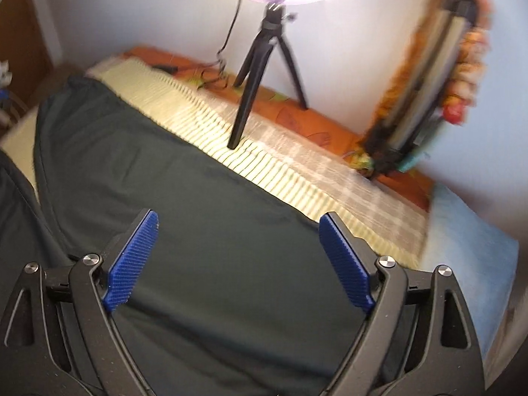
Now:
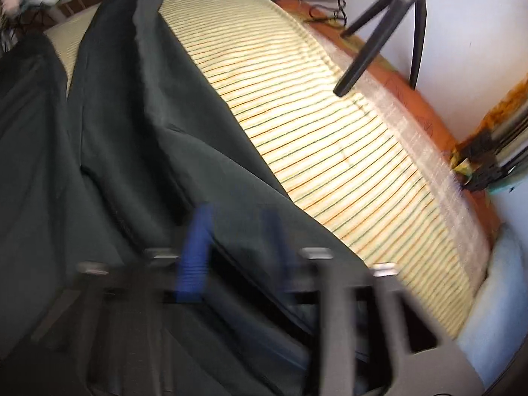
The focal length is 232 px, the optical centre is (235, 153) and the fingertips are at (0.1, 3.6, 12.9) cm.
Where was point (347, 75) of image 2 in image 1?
[235, 128]
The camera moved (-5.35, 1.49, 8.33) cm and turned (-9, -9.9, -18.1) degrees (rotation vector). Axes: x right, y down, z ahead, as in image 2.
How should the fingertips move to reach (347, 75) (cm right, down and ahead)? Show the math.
Match in image 1: (235, 128)
Lens distortion: too large to triangulate
Depth by eye ≈ 21.8 cm
Right of the camera ≈ 12.1 cm
Down from the camera ≈ -8.4 cm
Offset = (right, down, depth) − fingertips = (12.1, -8.4, 21.8) − (0.1, 3.6, 12.9) = (12.0, -12.0, 8.9) cm
Would the fingertips close on that exact spot? no
